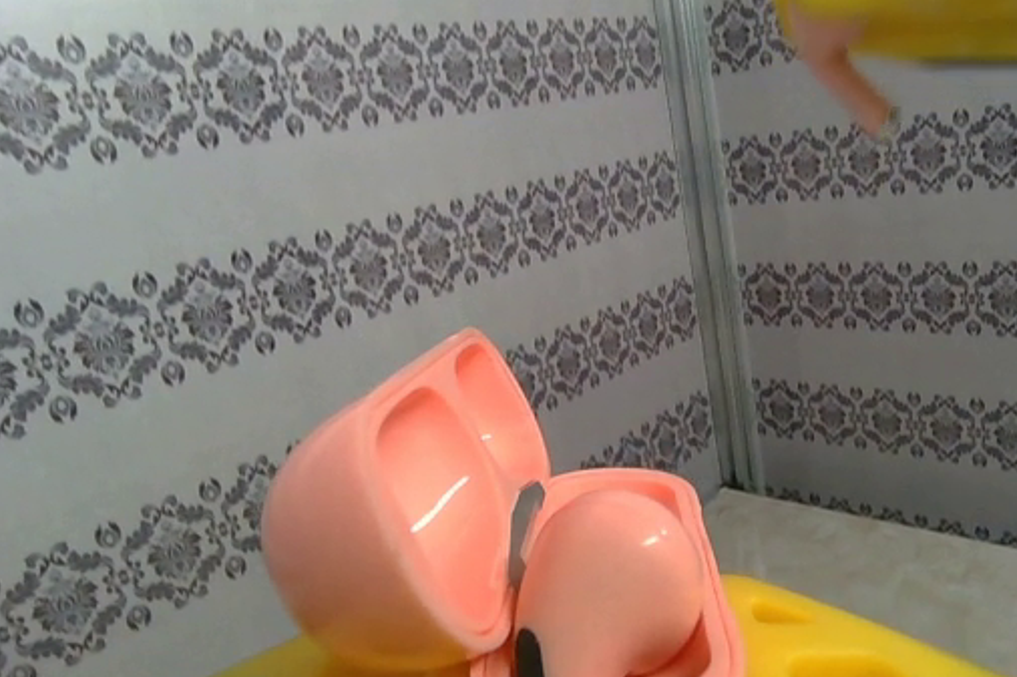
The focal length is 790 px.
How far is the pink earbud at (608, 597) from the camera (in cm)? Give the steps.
Physical span ≈ 1.5 cm
Edge pixels: (517, 597), (702, 597)
Span in the image = 702 − 517 = 185 px
Distance = focal length × physical span / span in the image = 790 × 1.5 / 185 = 6.4 cm
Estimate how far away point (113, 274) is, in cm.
45.3
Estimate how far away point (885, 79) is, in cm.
70.5
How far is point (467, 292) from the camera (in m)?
0.65
